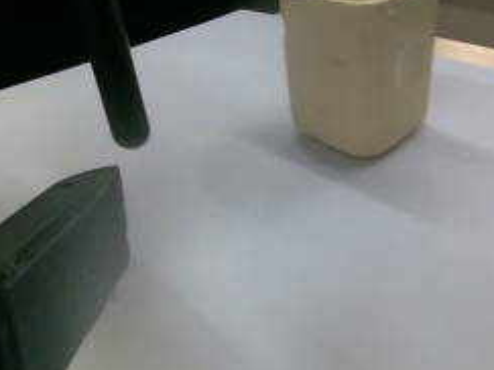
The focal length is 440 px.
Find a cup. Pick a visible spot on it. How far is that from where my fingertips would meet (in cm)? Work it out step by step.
Where the fingertips would meet: pixel (333, 177), depth ≈ 11.2 cm
Cup: pixel (360, 62), depth ≈ 25.6 cm
Ahead = object depth − fingertip depth = 25.6 − 11.2 = 14.4 cm
Right of the fingertips ≈ 2.7 cm
Down from the fingertips ≈ -5.8 cm
Distance = √(ahead² + right² + down²) = √(14.4² + 2.7² + (-5.8)²) = 15.8 cm
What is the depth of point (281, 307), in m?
0.209
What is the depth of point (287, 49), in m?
0.295
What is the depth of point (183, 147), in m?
0.337
